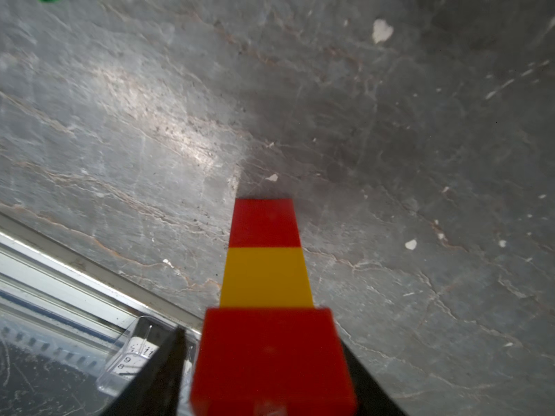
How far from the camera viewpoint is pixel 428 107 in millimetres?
113

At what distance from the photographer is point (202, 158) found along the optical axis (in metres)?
0.12

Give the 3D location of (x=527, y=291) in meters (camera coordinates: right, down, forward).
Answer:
(0.177, 0.055, 0.183)

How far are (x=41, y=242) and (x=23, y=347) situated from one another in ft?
0.44

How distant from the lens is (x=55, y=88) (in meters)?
0.10

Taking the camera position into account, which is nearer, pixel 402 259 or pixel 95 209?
pixel 95 209

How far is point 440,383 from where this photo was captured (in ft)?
0.83

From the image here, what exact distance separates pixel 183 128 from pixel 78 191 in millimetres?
72

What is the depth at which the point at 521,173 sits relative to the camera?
13.4 centimetres

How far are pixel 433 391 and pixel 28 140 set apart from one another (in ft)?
1.28

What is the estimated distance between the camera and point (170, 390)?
74 millimetres

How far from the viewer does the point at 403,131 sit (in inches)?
4.63

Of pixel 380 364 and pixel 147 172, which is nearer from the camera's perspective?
pixel 147 172

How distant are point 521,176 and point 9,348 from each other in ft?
1.31

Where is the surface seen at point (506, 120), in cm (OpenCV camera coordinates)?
(10.5, -3.8, 11.9)

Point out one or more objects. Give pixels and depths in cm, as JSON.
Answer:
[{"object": "clock", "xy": [132, 356], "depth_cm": 17.1}]

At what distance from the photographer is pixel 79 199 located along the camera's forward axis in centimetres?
12.3

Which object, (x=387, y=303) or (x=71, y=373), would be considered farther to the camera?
(x=71, y=373)
